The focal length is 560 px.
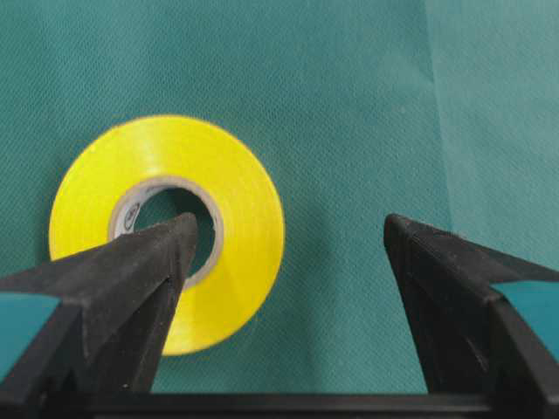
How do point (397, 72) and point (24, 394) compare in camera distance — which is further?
point (397, 72)

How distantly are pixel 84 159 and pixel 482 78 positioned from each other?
13.3cm

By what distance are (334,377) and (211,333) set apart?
46 millimetres

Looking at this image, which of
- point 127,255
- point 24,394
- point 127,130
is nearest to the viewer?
point 24,394

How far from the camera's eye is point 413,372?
18.5 centimetres

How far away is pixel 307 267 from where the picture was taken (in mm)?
187

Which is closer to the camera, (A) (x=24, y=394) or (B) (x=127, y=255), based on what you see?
(A) (x=24, y=394)

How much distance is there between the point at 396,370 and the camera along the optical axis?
0.18 meters

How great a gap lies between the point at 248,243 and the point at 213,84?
0.191 ft

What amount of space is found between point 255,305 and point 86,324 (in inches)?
3.04

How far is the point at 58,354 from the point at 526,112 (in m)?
0.16

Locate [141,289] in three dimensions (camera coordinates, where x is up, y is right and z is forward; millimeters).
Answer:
(-18, -28, 122)

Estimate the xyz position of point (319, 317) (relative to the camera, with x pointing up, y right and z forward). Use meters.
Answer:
(-0.037, 0.017, 0.187)

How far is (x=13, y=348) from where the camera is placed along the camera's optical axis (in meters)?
0.09

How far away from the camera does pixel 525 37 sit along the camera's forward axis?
187 mm

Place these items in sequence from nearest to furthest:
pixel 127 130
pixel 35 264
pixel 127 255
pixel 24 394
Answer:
1. pixel 24 394
2. pixel 127 255
3. pixel 127 130
4. pixel 35 264

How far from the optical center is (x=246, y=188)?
0.554 ft

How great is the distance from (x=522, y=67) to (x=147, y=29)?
0.421 feet

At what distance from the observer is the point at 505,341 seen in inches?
3.67

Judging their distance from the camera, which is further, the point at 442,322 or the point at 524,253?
the point at 524,253

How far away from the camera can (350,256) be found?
18.7cm

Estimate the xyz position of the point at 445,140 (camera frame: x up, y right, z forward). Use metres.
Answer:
(0.022, 0.059, 0.187)

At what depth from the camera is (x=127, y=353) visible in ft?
0.42
